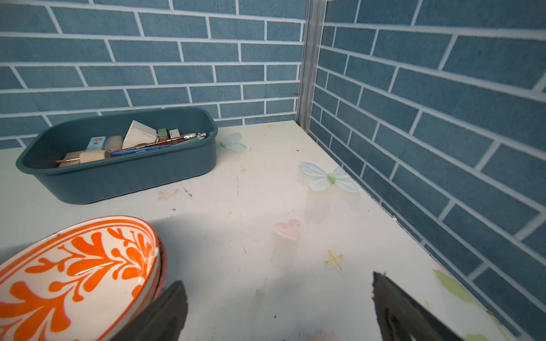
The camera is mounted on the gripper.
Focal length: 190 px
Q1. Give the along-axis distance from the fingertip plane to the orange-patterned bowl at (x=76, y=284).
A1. Approximately 60 millimeters.

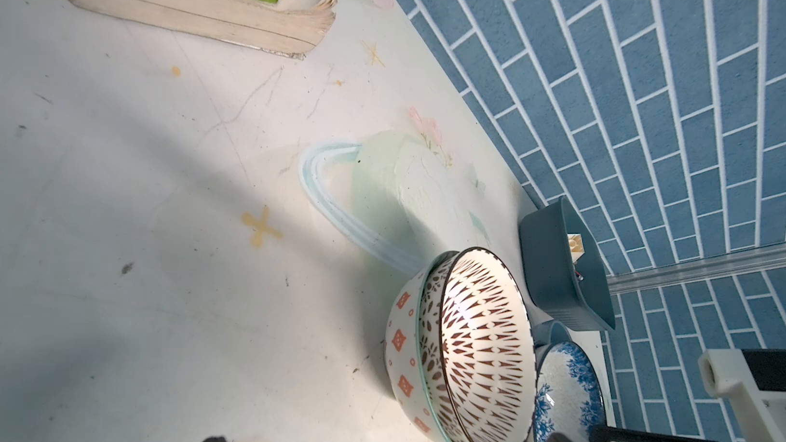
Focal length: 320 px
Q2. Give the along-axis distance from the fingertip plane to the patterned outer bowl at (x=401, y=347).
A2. Approximately 73 millimeters.

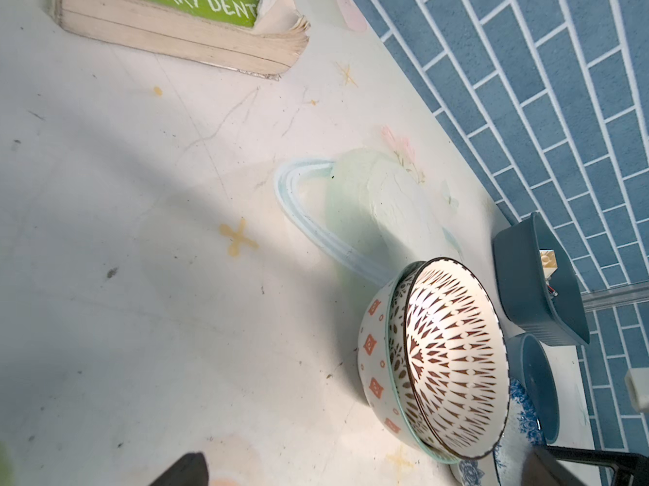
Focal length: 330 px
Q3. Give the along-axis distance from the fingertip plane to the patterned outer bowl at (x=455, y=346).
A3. Approximately 136 millimeters.

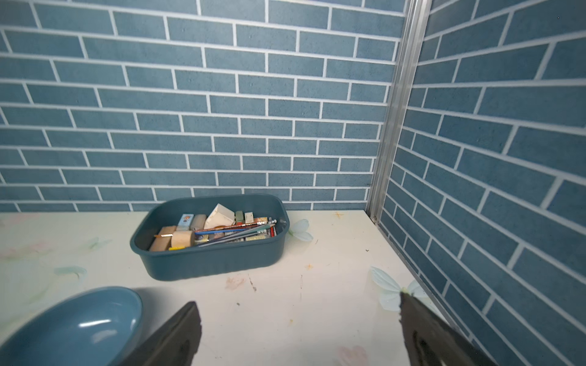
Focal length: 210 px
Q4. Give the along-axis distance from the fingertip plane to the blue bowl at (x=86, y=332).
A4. Approximately 82 millimeters.

